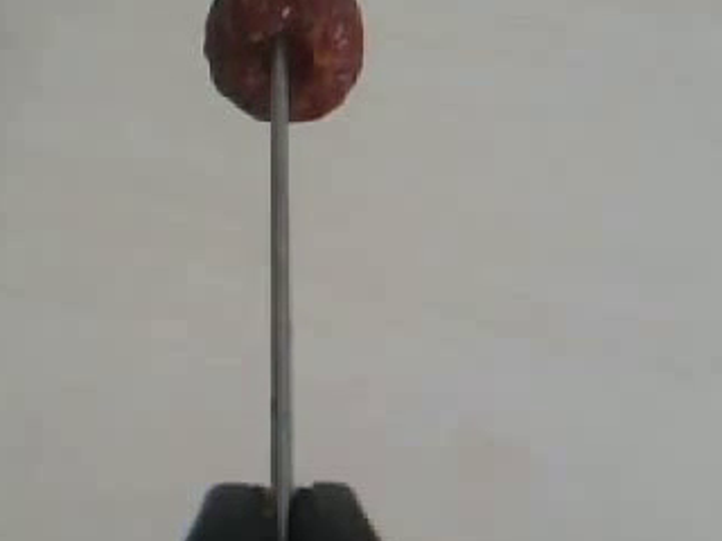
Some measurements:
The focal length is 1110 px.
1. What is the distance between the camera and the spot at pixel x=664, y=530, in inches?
~10.1 inches.
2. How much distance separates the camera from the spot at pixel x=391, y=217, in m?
~0.256 metres.
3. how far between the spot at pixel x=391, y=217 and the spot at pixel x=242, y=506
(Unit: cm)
~15.3 centimetres.
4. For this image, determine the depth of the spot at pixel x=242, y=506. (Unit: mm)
~109 millimetres.
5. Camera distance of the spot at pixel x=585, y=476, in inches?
~10.1 inches.
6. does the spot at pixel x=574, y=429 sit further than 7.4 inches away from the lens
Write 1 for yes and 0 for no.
1
